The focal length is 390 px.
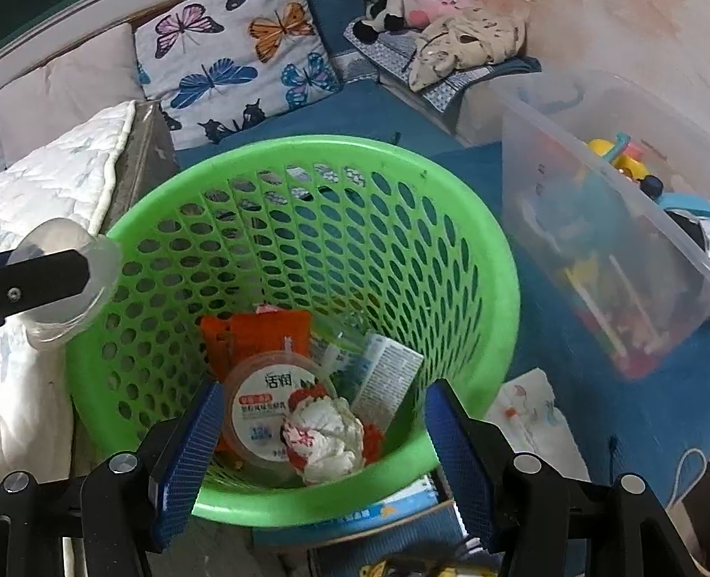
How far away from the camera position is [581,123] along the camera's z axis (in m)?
0.566

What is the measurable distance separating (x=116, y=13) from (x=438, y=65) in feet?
5.437

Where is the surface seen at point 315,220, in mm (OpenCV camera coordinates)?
(-34, -61, 341)

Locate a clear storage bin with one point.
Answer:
[638,232]

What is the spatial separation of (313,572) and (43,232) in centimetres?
41.9

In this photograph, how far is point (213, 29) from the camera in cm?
90.3

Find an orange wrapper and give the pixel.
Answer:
(258, 334)

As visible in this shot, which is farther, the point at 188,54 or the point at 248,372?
the point at 188,54

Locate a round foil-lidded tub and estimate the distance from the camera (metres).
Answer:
(268,403), 0.265 metres

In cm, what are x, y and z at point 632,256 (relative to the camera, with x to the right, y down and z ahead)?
(31.6, -3.5, 36.1)

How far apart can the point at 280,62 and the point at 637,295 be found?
108.5 centimetres

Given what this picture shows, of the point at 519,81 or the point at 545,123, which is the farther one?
the point at 519,81

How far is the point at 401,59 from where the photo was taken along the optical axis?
36.74 inches

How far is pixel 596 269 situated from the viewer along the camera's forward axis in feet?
1.421

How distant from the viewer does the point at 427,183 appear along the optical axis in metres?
0.263

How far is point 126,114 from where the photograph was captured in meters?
0.461

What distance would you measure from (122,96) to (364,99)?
74.4cm

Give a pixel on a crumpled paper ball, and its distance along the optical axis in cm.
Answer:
[325, 438], 23.8 cm

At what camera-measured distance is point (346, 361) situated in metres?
0.339

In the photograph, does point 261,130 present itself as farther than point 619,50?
Yes

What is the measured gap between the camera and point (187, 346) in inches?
12.03
